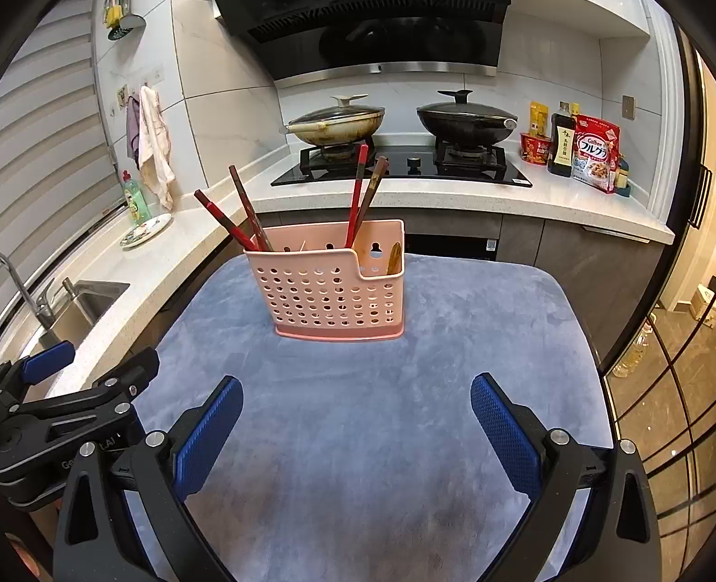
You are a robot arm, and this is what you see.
| point x=582, y=199 distance from lens (mm) | 576 |
| depth to the wooden utensil at x=393, y=260 (mm) | 355 |
| point x=431, y=71 depth from viewpoint (mm) | 838 |
